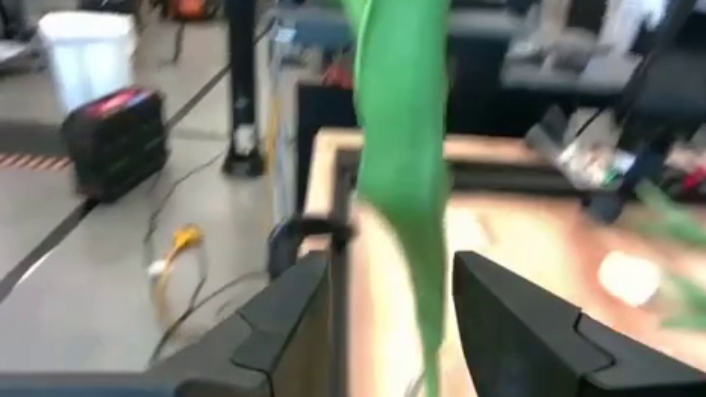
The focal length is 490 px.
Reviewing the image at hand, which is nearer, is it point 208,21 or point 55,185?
point 55,185

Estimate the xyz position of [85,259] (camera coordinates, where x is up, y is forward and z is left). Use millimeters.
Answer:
(-222, 1763, 967)

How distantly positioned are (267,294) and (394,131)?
0.130ft

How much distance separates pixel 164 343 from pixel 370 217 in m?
1.183

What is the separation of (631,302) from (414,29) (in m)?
0.424

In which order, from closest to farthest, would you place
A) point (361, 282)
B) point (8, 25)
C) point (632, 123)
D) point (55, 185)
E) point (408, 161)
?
point (408, 161) → point (361, 282) → point (632, 123) → point (55, 185) → point (8, 25)

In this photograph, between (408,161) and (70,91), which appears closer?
(408,161)

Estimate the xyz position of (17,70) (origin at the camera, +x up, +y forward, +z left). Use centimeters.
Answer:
(92.6, 347.3, 243.0)

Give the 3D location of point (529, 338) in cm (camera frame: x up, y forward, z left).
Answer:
(-2.0, 7.2, -2.6)

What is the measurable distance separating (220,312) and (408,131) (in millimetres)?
1613

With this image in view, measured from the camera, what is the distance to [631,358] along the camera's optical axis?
62 mm

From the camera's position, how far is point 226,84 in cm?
367.9

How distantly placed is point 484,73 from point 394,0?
2.800ft

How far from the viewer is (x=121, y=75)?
8.568ft

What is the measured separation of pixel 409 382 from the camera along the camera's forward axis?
0.332m

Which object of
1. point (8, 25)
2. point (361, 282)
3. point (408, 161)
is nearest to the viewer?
point (408, 161)

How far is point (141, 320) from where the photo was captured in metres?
1.528

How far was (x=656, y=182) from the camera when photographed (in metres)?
0.589

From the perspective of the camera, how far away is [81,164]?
193.8 cm

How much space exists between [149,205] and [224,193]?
0.334 m

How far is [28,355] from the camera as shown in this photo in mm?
1375

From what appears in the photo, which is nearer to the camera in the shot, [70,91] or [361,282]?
[361,282]

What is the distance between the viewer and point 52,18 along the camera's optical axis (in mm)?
2522
